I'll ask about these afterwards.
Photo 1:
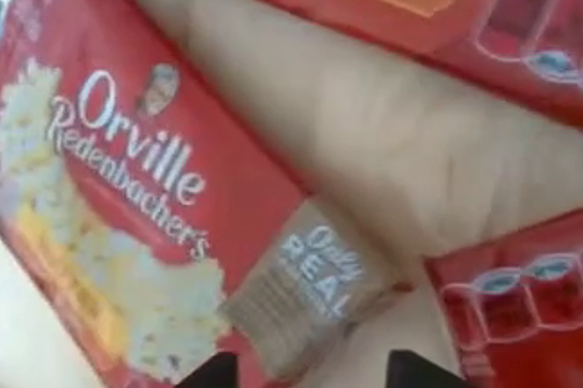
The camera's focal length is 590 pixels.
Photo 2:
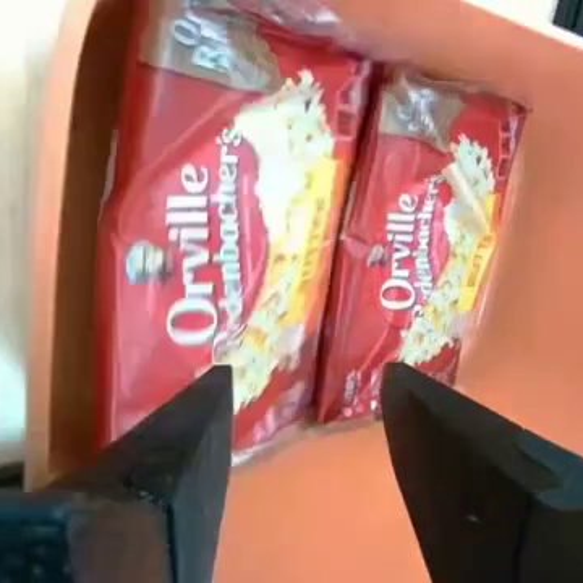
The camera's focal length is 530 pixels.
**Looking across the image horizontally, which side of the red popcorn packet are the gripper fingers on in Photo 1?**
right

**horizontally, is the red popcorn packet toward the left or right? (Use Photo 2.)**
right

